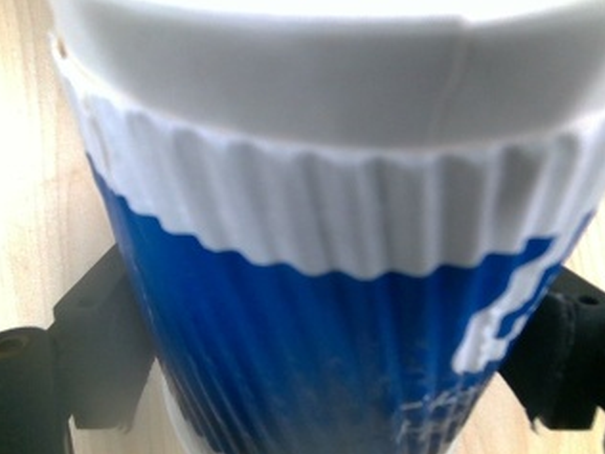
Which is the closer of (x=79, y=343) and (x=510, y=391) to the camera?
(x=79, y=343)

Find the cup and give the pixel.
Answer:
[330, 284]

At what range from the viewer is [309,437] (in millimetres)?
68

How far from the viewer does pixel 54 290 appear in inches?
6.88

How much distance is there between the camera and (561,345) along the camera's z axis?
0.249 ft

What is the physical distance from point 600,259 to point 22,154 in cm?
27.3

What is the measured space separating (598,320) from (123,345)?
84mm

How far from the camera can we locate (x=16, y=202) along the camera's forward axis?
173mm

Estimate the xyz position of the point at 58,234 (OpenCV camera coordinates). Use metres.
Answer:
(-0.107, 0.003, 0.175)

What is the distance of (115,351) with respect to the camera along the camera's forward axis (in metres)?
0.072

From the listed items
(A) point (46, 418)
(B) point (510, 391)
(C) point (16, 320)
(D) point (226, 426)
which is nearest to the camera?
(A) point (46, 418)

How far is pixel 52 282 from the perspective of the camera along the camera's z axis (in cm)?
17.5

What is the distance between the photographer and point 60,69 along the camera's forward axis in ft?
0.572

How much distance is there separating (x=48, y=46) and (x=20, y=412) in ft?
0.588

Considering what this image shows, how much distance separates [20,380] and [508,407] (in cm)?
20.8

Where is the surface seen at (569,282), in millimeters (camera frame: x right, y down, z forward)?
(51, 11, 82)

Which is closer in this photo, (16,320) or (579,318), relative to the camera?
(579,318)

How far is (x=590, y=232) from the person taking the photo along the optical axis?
210 mm
